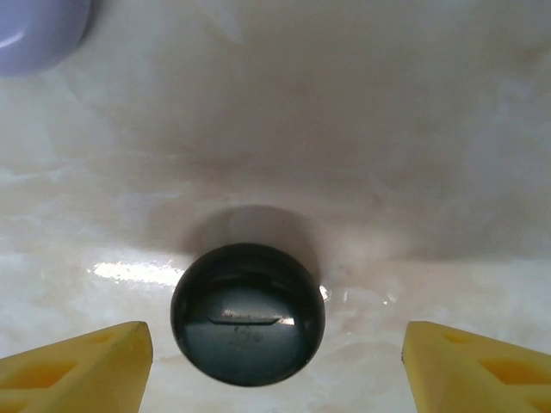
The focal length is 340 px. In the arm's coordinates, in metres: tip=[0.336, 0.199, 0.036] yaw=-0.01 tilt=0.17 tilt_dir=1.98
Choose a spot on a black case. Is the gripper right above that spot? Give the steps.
Black case: pixel (248, 311)
Going straight down, the gripper lands at: (279, 322)
Error right in the picture ~ -0.009 m
Error up in the picture ~ 0.003 m
Picture right, in the arm's axes = (cos(yaw), sin(yaw)) = (cos(-0.01), sin(-0.01)) = (1.000, -0.010)
Picture up, in the arm's axes = (-sin(yaw), cos(yaw)) = (0.010, 1.000)
Move = error right * picture right + error up * picture up = -0.009 * (1.000, -0.010) + 0.003 * (0.010, 1.000) = (-0.009, 0.003) m
Goal = tip + move = (0.336, 0.199) + (-0.009, 0.003) = (0.327, 0.202) m
Length of the move = sqrt((-0.009)**2 + 0.003**2) = 0.009 m
Lined up (within 0.02 m)? 0.009 < 0.02, so yes
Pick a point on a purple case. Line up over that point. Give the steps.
Purple case: pixel (39, 30)
Going straight down, the gripper lands at: (279, 322)
Error right in the picture ~ -0.056 m
Error up in the picture ~ 0.078 m
Picture right, in the arm's axes = (cos(yaw), sin(yaw)) = (cos(-0.01), sin(-0.01)) = (1.000, -0.010)
Picture up, in the arm's axes = (-sin(yaw), cos(yaw)) = (0.010, 1.000)
Move = error right * picture right + error up * picture up = -0.056 * (1.000, -0.010) + 0.078 * (0.010, 1.000) = (-0.055, 0.079) m
Goal = tip + move = (0.336, 0.199) + (-0.055, 0.079) = (0.281, 0.278) m
Length of the move = sqrt((-0.055)**2 + 0.079**2) = 0.096 m
Lined up before the move (within 0.02 m)? 0.096 >= 0.02, so no
